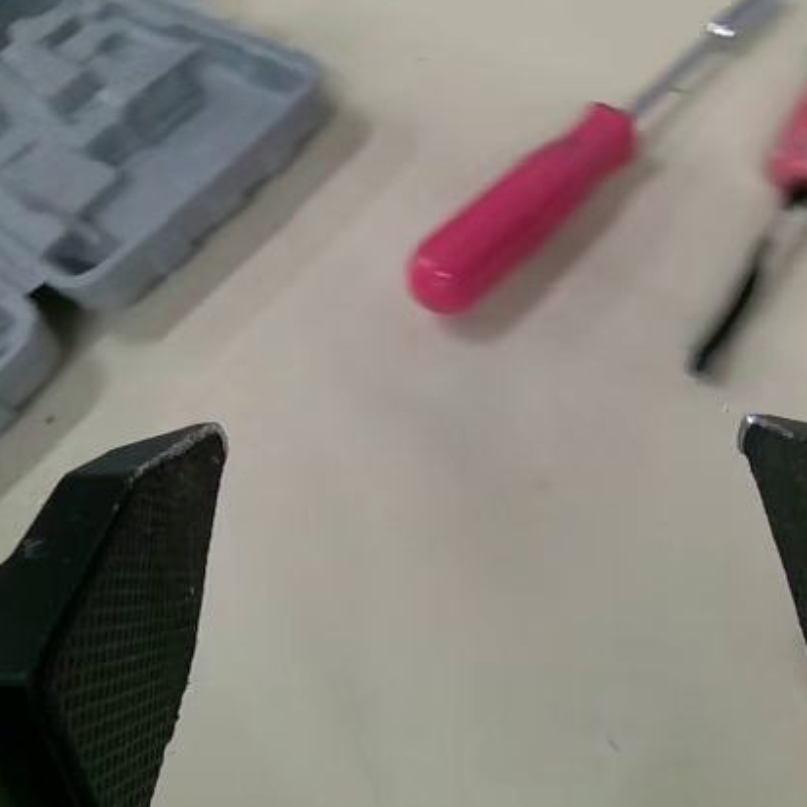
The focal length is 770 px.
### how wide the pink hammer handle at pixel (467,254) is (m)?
0.022 m.

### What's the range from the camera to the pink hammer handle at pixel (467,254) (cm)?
21.2 cm.

